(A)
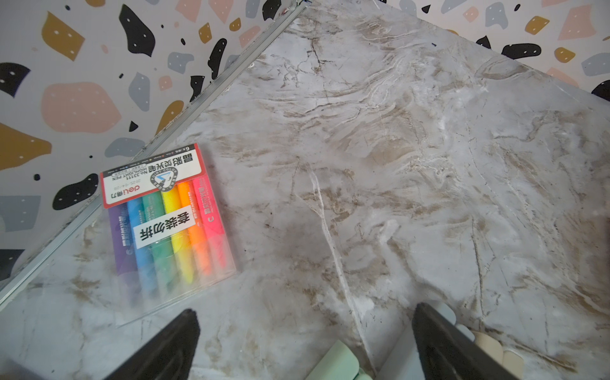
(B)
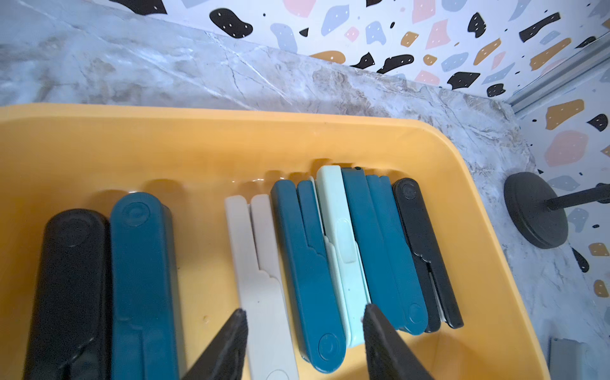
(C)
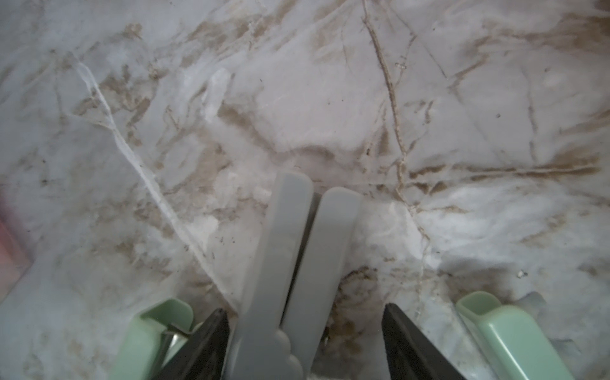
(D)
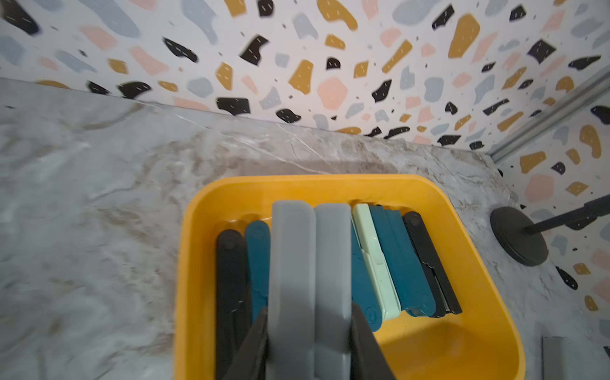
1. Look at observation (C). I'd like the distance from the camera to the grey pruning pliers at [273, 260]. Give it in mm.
84
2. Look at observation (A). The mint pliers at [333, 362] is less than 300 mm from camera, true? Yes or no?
yes
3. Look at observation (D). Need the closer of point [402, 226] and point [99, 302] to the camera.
point [99, 302]
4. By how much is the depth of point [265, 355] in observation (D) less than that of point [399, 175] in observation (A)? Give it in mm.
167
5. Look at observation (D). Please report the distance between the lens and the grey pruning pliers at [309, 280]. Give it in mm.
84
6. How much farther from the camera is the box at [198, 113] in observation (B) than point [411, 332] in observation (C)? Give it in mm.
53
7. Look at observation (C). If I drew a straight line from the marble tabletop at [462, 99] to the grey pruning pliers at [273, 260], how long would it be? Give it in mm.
114
